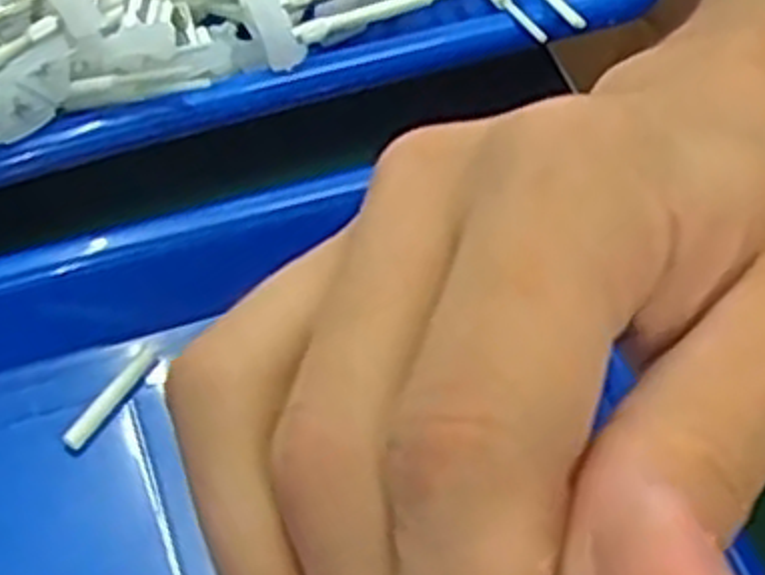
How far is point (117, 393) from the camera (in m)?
0.304
